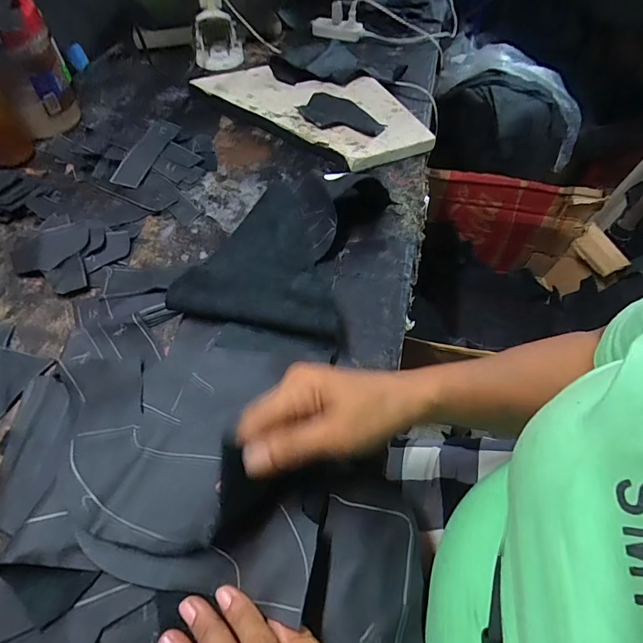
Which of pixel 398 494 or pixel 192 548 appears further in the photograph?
pixel 398 494

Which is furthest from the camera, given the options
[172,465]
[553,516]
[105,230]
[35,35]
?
[35,35]

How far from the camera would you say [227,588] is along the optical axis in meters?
0.239

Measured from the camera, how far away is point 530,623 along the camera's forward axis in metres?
0.165

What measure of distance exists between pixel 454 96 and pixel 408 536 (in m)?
1.116

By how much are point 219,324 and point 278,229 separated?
0.151 meters

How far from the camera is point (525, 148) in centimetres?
116.4

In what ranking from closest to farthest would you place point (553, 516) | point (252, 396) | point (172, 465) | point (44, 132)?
1. point (553, 516)
2. point (172, 465)
3. point (252, 396)
4. point (44, 132)

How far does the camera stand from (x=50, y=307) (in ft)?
1.312

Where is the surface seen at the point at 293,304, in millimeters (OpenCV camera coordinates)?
(-25, -15, 344)

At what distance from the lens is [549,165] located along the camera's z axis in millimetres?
1236

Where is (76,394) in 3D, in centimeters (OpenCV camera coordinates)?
(-20.7, 6.1, 33.1)

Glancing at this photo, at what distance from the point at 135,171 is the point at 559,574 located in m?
0.558

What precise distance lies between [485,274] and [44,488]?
2.629 ft

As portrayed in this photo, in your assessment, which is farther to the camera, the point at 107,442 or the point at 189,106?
the point at 189,106

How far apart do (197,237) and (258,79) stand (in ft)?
1.118

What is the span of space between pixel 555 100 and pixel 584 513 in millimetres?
1289

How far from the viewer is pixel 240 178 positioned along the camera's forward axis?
0.527 meters

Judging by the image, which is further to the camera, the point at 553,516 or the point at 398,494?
the point at 398,494

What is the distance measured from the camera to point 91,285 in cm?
40.9

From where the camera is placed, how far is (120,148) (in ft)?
1.662

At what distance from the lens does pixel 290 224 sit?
1.519 feet

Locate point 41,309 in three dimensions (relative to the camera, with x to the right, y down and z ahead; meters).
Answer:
(-0.284, -0.012, 0.398)
